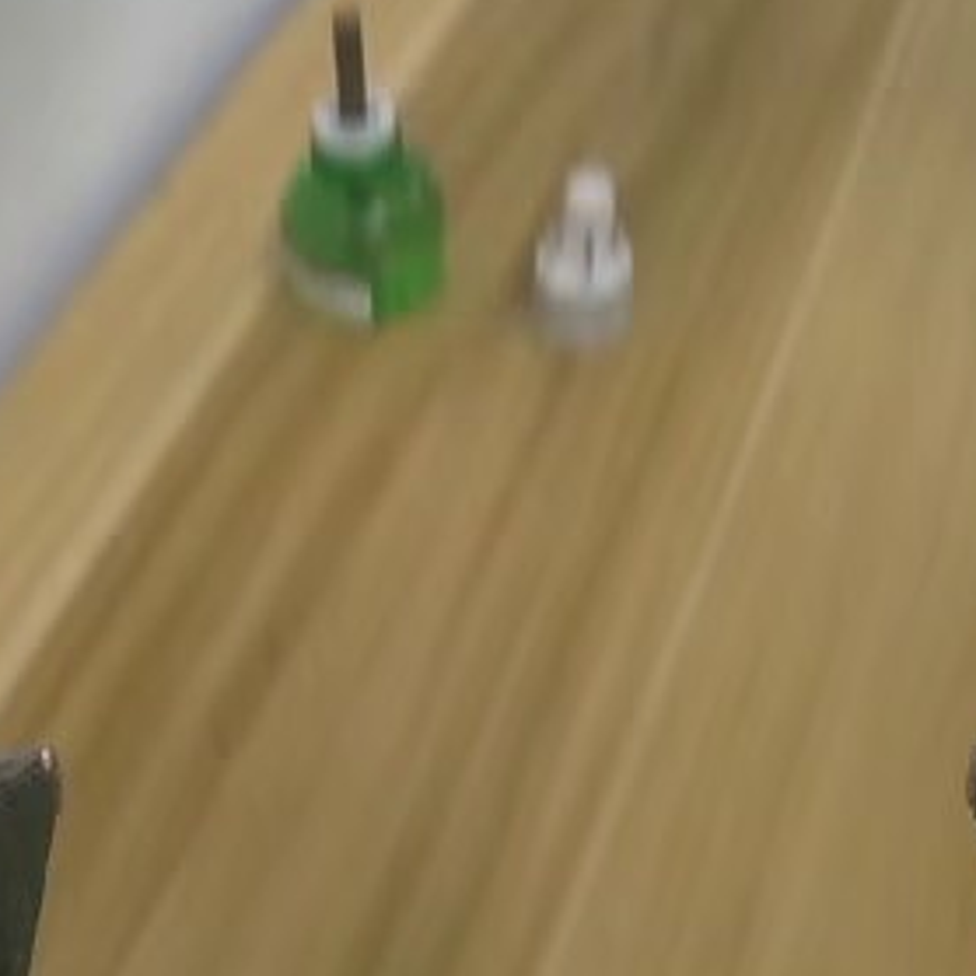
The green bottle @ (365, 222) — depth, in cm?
35 cm
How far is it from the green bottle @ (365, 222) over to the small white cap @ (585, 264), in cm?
6 cm
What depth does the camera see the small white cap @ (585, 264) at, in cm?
35 cm
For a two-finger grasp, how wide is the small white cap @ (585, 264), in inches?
1 in
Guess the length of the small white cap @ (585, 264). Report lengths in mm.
46 mm
